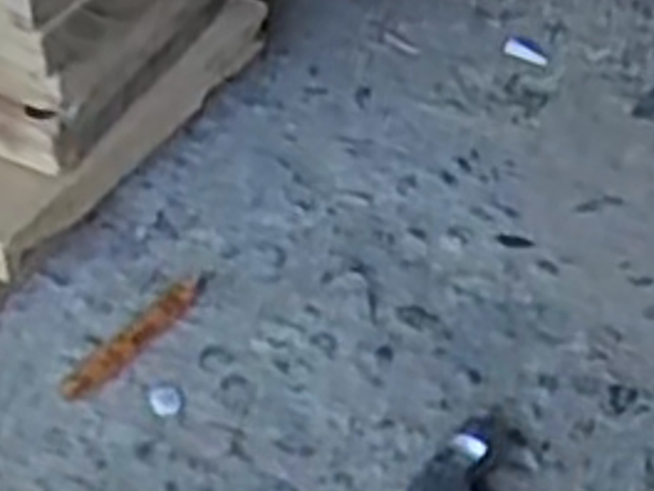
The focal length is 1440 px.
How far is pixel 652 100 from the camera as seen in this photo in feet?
3.580

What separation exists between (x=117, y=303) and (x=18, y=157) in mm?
113

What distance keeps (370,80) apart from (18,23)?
36.3cm

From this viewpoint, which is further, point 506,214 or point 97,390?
point 506,214

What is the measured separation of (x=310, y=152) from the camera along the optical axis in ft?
3.451

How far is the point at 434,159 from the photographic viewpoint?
105.2cm

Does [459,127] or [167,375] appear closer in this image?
[167,375]

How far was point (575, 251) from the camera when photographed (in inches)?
39.03

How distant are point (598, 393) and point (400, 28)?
38.1 centimetres

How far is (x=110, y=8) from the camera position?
850 millimetres

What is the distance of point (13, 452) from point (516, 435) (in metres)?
0.296

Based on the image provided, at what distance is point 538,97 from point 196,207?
0.283m

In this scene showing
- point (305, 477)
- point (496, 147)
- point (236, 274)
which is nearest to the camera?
point (305, 477)

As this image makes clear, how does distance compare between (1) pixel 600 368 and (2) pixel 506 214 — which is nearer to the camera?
(1) pixel 600 368

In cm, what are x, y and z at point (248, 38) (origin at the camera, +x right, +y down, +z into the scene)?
(-5.5, -14.6, 100.8)

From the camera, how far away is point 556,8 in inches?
44.43

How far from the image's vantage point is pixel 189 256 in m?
0.962

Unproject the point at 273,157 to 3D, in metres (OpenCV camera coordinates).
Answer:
(-0.038, -0.064, 1.038)

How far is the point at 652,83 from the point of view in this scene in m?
1.097

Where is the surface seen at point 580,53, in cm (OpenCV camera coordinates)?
(19.9, -15.0, 110.8)

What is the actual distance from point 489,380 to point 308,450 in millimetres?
127

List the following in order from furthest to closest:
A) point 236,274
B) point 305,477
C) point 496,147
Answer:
point 496,147
point 236,274
point 305,477

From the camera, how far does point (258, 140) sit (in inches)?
41.38
